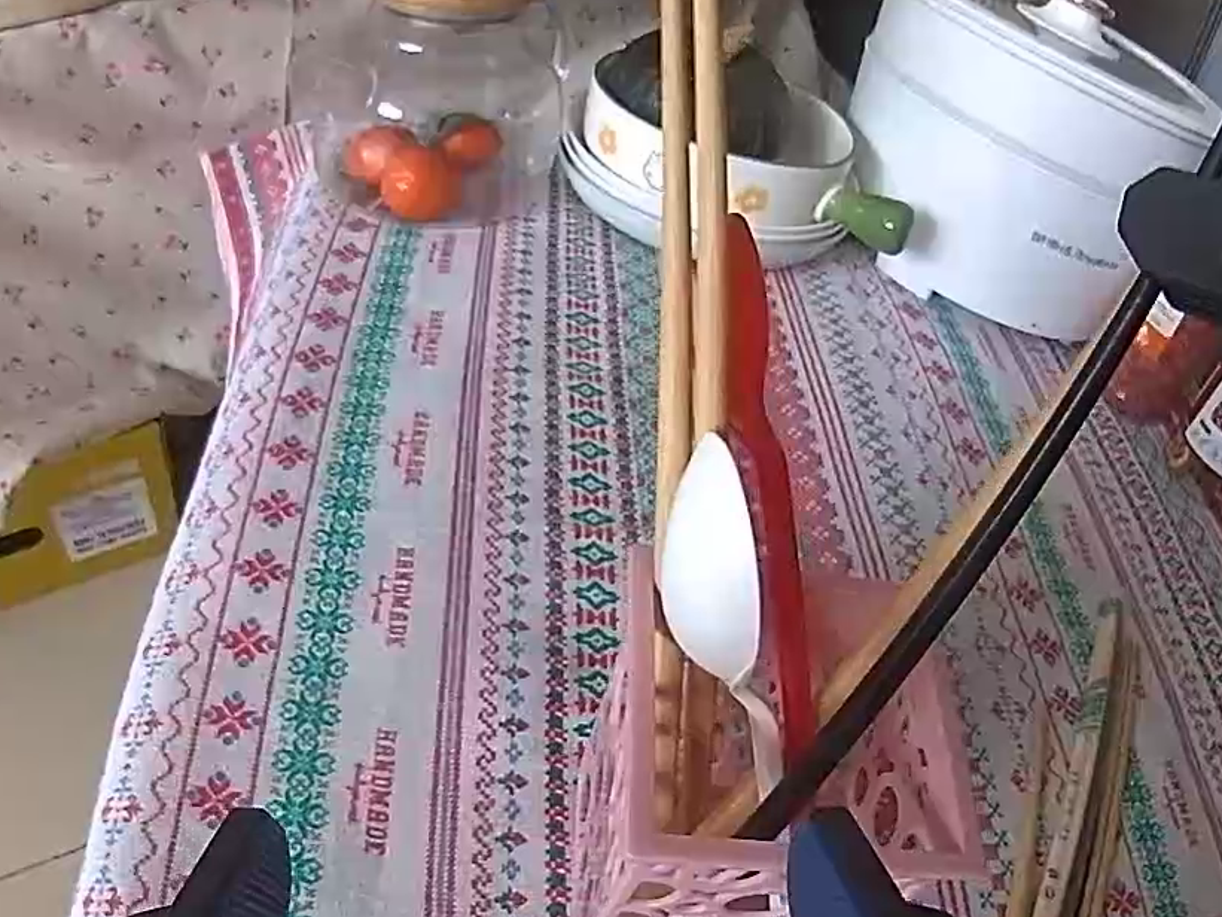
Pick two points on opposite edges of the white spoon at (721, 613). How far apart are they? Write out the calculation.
Real size ≈ 1.9 cm
Endpoints: (666, 621), (760, 609)
Size in the image = √((760 - 666)² + (621 - 609)²) = 95 px
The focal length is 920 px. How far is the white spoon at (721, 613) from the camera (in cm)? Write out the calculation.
Depth = focal length × real size / size in the image = 920 × 1.9 / 95 = 18.4 cm
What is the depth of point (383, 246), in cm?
44.4
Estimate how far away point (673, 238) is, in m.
0.17
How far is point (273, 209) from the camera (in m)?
0.55
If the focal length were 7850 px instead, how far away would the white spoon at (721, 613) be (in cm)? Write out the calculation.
Depth = focal length × real size / size in the image = 7850 × 1.9 / 95 = 157.0 cm
